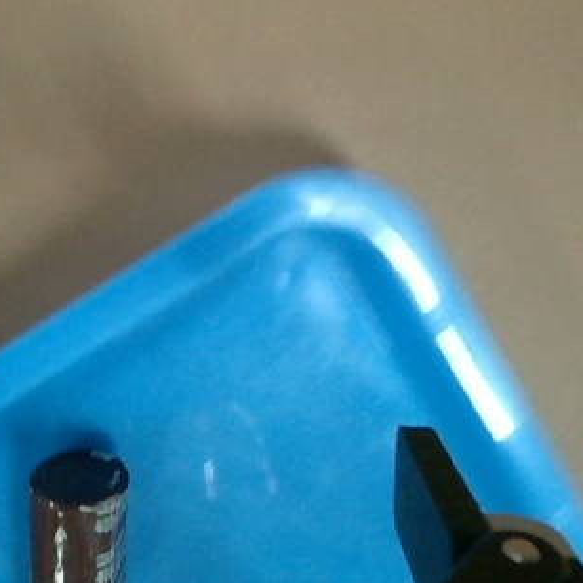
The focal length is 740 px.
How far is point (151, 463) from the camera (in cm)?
23.7
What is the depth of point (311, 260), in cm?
23.0
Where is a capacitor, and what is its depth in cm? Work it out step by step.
Position in the image: (80, 540)
Opposite edges: (33, 542), (124, 542)
Size in the image = 124 - 33 = 91 px
Real size ~ 2.6 cm
Distance from the camera = focal length * real size / size in the image = 740 * 2.6 / 91 = 21.1 cm
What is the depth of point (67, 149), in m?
0.216
